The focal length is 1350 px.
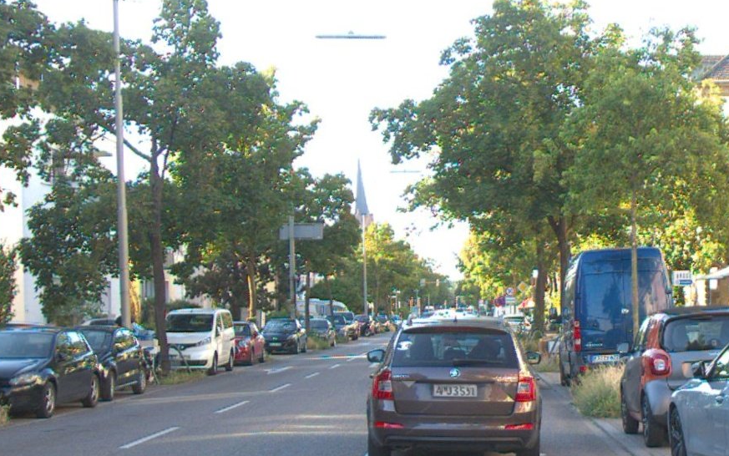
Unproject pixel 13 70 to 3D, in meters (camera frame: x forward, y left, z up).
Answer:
(18.77, 4.69, 2.00)

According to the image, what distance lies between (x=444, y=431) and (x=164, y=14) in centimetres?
2499

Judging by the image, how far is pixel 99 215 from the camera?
33708 mm

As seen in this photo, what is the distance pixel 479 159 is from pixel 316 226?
2669cm

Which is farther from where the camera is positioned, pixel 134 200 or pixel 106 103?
pixel 134 200

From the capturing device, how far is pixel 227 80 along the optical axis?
1514 inches

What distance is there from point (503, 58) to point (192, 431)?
23.8 metres

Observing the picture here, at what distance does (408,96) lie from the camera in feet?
128

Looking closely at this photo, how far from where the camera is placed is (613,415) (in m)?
20.0

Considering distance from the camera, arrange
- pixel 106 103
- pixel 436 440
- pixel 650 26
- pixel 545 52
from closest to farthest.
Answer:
pixel 436 440 < pixel 650 26 < pixel 106 103 < pixel 545 52

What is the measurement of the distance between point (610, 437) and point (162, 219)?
23.7 meters

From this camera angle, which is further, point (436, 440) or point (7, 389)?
point (7, 389)

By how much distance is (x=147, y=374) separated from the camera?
100ft

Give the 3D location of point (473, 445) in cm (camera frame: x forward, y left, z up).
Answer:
(1227, -100, -191)

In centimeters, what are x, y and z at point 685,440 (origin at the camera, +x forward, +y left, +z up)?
(1265, -307, -194)

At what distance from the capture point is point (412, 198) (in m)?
51.9

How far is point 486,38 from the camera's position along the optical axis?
37.7 metres

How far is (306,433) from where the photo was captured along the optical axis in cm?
1740

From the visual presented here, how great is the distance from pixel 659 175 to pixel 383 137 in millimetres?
18759

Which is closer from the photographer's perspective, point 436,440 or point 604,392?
point 436,440

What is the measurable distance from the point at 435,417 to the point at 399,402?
0.36m

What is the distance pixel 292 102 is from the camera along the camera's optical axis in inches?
1981

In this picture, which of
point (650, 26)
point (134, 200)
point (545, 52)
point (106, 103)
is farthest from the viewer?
point (134, 200)
